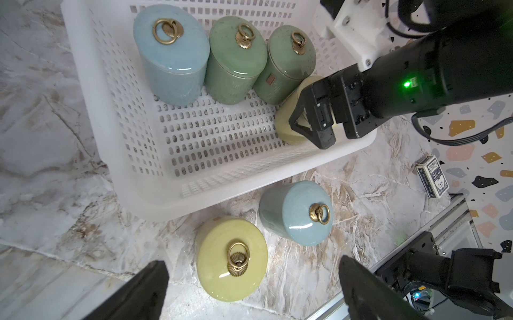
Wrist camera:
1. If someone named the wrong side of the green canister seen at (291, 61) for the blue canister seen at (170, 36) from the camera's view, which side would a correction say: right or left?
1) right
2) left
2) left
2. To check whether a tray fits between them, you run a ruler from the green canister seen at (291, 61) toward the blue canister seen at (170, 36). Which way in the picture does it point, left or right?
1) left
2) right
1) left
